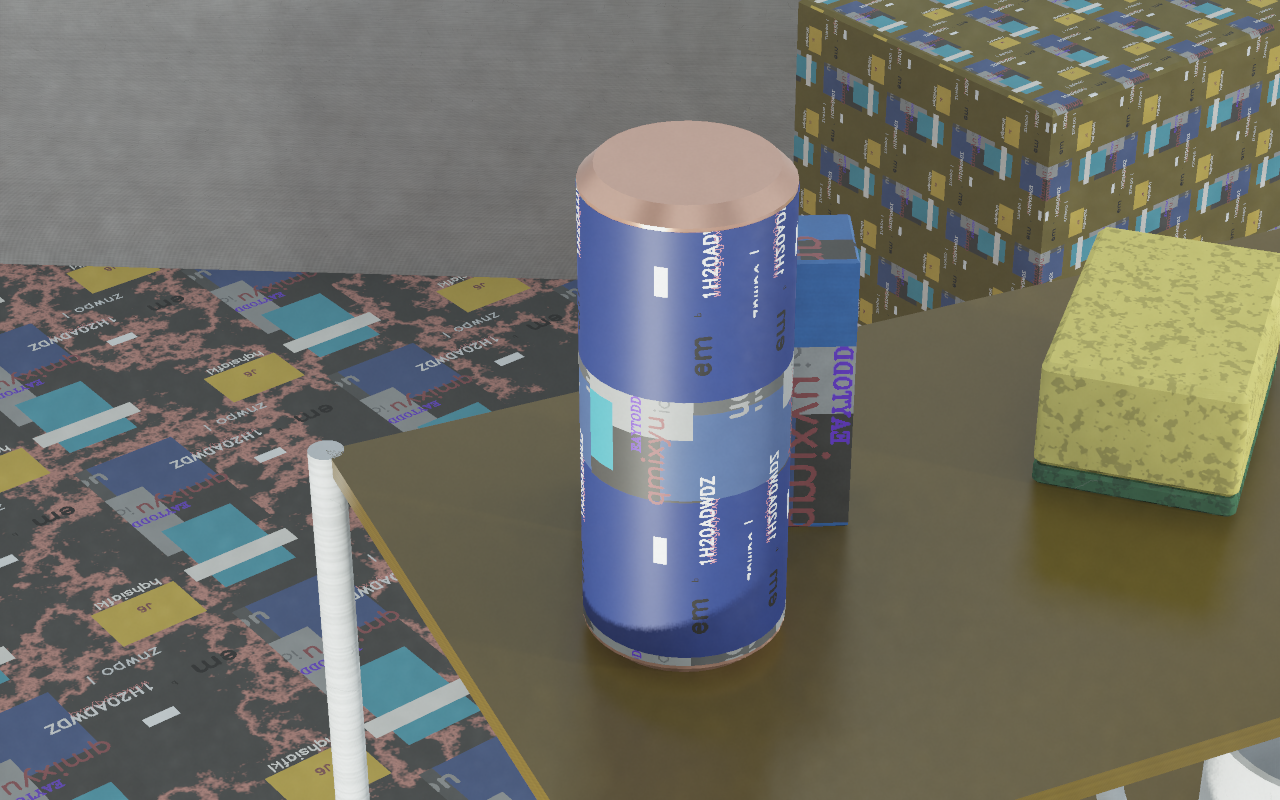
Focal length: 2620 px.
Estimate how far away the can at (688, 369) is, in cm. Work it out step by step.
Physical span ≈ 13.9 cm
Edges: (688, 121), (688, 671)
Apparent span = 671 − 121 = 550 px
Distance = focal length × physical span / apparent span = 2620 × 13.9 / 550 = 66.2 cm
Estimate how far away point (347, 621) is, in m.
0.789
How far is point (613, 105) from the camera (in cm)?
350.0
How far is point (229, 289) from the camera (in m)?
3.621
